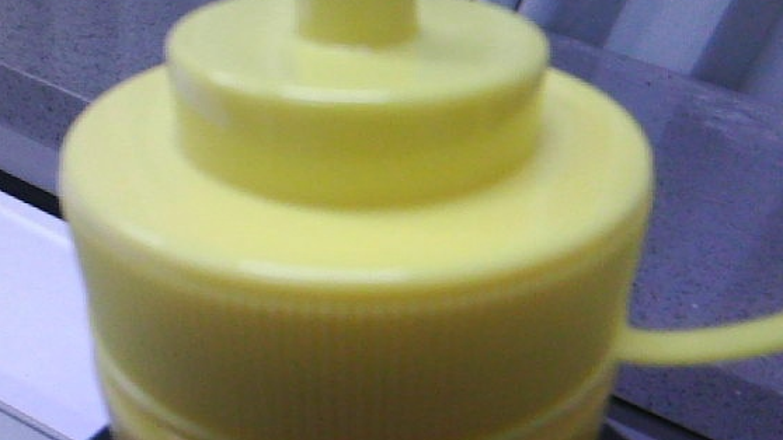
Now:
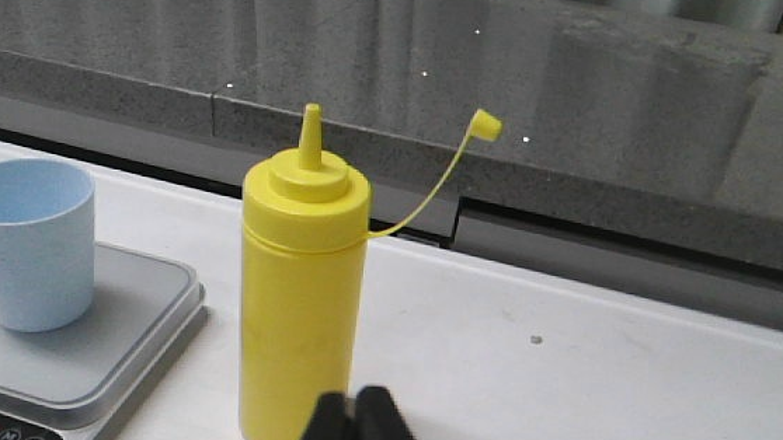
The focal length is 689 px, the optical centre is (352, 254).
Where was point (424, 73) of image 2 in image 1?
hidden
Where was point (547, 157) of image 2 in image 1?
hidden
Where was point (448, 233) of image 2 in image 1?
hidden
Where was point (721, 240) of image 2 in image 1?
out of view
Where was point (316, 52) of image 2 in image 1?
hidden
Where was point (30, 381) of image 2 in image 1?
out of view
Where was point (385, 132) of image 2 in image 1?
hidden
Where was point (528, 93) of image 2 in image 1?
[679, 215]
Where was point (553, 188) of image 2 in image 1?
[743, 409]
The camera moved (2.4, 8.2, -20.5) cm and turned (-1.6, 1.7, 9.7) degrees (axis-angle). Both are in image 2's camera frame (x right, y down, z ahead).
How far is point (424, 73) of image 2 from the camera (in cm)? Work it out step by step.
Same point in image 1: hidden, so can't triangulate
Estimated depth ~ 69.2 cm
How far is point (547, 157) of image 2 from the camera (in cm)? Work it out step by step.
Same point in image 1: hidden, so can't triangulate
Estimated depth ~ 54.7 cm
